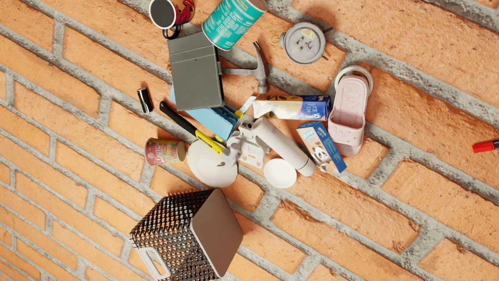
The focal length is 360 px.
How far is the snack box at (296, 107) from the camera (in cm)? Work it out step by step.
Endpoints: (253, 107), (330, 107)
True size ≈ 21.2 cm
Size in the image = 330 - 253 = 77 px
Depth = focal length * true size / size in the image = 360 * 21.2 / 77 = 99.1 cm
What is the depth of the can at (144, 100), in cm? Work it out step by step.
Endpoints: (141, 88), (149, 112)
True size ≈ 8.5 cm
Size in the image = sqrt((149 - 141)^2 + (112 - 88)^2) = 25 px
Depth = focal length * true size / size in the image = 360 * 8.5 / 25 = 122.4 cm
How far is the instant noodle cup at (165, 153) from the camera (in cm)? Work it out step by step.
Endpoints: (144, 151), (186, 151)
True size ≈ 13.9 cm
Size in the image = 186 - 144 = 42 px
Depth = focal length * true size / size in the image = 360 * 13.9 / 42 = 119.1 cm
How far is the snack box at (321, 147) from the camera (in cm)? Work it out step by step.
Endpoints: (306, 122), (336, 173)
True size ≈ 16.1 cm
Size in the image = sqrt((336 - 306)^2 + (173 - 122)^2) = 59 px
Depth = focal length * true size / size in the image = 360 * 16.1 / 59 = 98.2 cm
